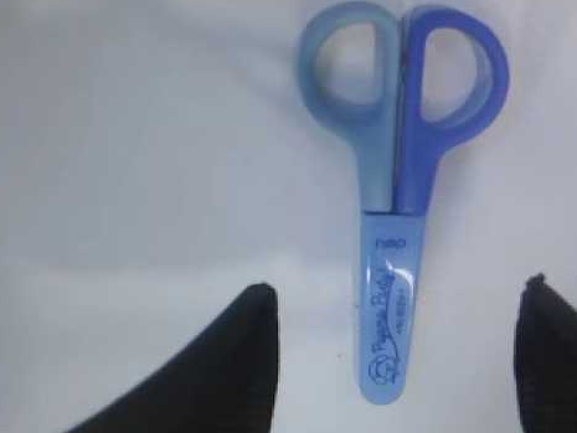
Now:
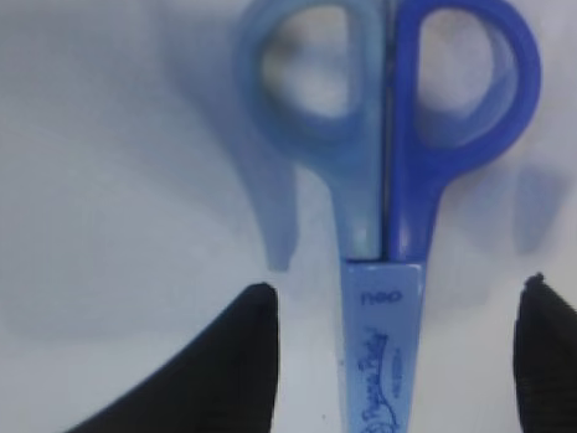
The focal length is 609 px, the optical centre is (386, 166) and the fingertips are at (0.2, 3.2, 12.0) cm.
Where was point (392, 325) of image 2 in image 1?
[398, 268]
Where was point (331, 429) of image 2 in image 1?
[345, 365]
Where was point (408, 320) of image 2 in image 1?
[411, 264]
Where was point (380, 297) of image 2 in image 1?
[389, 243]
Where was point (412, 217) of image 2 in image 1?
[417, 180]
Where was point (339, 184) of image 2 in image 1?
[362, 152]
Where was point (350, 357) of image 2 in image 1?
[364, 297]
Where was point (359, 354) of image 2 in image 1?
[371, 291]
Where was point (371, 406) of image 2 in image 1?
[379, 339]
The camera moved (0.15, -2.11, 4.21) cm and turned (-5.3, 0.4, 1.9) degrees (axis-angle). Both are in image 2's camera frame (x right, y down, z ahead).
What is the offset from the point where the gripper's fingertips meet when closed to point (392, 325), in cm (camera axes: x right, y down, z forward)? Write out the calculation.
Same point in image 1: (398, 268)
Lens distortion: small
Without the rotation = (398, 268) rotated by (5.3, -0.4, -1.9) degrees = (396, 210)
Parallax in y = 210 - 325 = -115 px
Pixels from centre = 210 - 166 = 44 px
Depth = (focal length * move down - pixels from centre * move ahead) / parallax = (609 * (-2.11) - 44 * 4.21) / (-115) = (-1284.99 - 185.24) / (-115) = -1470.23 / (-115) = 12.8 cm
Right of the camera = (x - centre x) * depth / focal length = (392 - 386) * 12.8 / 609 = 0.1 cm
Down from the camera = (y - centre y) * depth / focal length = (325 - 166) * 12.8 / 609 = 3.3 cm
Offset = (right, down, depth) - fingertips = (0.1, 3.3, 12.8) - (0.2, 3.2, 12.0) = (-0.1, 0.1, 0.8) cm
Between the fingers? maybe
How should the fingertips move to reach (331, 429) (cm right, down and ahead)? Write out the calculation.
Same point in image 1: (345, 365)
Lens distortion: small
Without the rotation = (345, 365) rotated by (5.3, -0.4, -1.9) degrees = (347, 306)
Parallax in y = 306 - 429 = -123 px
Pixels from centre = 306 - 166 = 140 px
Depth = (focal length * move down - pixels from centre * move ahead) / parallax = (609 * (-2.11) - 140 * 4.21) / (-123) = (-1284.99 - 589.4) / (-123) = -1874.39 / (-123) = 15.2 cm
Right of the camera = (x - centre x) * depth / focal length = (331 - 386) * 15.2 / 609 = -1.4 cm
Down from the camera = (y - centre y) * depth / focal length = (429 - 166) * 15.2 / 609 = 6.6 cm
Offset = (right, down, depth) - fingertips = (-1.4, 6.6, 15.2) - (0.2, 3.2, 12.0) = (-1.6, 3.4, 3.2) cm
Between the fingers? no
